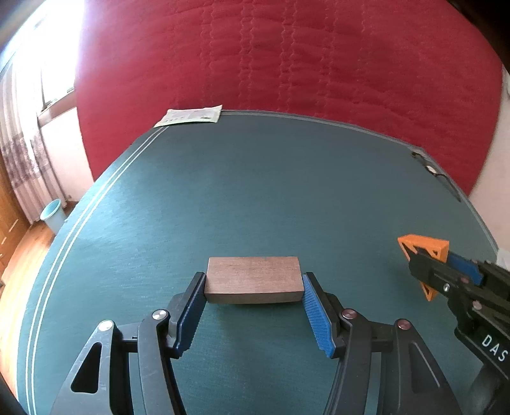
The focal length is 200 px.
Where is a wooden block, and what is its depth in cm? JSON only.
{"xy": [236, 280], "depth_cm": 11.3}
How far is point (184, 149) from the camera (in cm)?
27.5
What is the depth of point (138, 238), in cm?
15.8
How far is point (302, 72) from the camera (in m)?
0.369
